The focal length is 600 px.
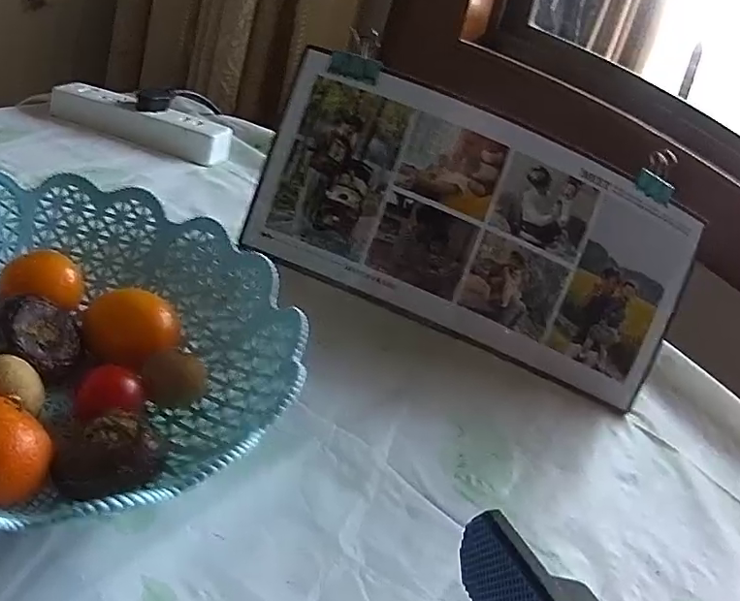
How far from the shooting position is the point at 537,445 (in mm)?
321

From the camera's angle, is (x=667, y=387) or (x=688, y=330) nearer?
(x=667, y=387)

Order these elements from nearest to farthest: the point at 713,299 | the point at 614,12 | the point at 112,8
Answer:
the point at 713,299 < the point at 112,8 < the point at 614,12

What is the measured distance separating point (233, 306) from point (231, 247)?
30 mm

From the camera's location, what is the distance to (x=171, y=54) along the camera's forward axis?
2.641ft

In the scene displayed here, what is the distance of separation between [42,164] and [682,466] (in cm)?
51.6

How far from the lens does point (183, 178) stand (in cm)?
46.1

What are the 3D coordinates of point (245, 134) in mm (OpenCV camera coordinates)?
(-119, -169, 578)

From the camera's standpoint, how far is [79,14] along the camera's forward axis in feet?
2.527

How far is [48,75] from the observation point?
78.3 centimetres

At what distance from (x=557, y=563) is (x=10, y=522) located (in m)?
0.227

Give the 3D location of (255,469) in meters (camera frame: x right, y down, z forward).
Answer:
(-0.045, 0.069, 0.232)

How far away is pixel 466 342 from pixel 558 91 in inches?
19.47

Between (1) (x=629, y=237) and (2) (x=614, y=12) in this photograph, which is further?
(2) (x=614, y=12)

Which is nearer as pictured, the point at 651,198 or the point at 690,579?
the point at 690,579

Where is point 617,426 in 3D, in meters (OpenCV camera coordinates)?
(0.170, 0.078, 0.371)

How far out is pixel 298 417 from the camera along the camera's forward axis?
0.269 meters

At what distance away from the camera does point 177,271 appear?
0.280 meters

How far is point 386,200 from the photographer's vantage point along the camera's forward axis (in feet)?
1.249

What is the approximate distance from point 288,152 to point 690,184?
0.549 m

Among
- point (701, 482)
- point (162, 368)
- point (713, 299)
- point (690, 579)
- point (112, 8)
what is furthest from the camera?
point (112, 8)

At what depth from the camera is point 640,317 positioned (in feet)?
1.241

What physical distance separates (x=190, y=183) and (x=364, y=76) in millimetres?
173
